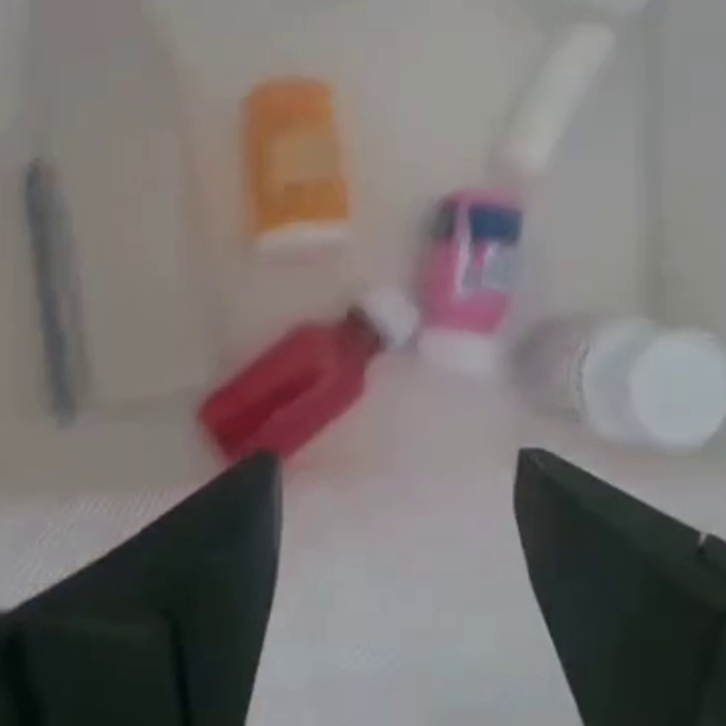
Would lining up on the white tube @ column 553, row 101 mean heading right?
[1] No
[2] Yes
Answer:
[2]
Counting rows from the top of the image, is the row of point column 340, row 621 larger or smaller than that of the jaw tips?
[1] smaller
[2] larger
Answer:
[2]
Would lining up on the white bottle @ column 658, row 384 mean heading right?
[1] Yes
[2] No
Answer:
[1]
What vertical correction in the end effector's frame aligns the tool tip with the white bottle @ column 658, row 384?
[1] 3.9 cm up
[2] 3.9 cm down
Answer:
[2]
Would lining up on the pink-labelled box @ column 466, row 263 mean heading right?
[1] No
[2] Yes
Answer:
[2]
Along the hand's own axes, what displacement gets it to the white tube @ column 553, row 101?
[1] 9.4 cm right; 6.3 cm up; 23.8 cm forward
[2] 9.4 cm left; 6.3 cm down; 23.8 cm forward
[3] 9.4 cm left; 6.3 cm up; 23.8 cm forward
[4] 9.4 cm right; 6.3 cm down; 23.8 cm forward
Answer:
[1]
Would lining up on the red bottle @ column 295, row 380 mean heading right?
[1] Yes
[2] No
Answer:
[2]
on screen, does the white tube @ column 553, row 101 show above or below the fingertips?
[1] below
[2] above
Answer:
[2]
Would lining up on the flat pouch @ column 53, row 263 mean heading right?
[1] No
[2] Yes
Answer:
[1]
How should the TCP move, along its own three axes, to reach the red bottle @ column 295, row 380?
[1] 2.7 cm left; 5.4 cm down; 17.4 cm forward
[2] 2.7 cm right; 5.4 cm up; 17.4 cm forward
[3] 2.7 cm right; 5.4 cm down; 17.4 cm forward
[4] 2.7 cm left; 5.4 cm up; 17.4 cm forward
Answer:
[1]
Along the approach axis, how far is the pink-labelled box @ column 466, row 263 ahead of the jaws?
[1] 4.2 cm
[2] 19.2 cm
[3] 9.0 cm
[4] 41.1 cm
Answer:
[2]
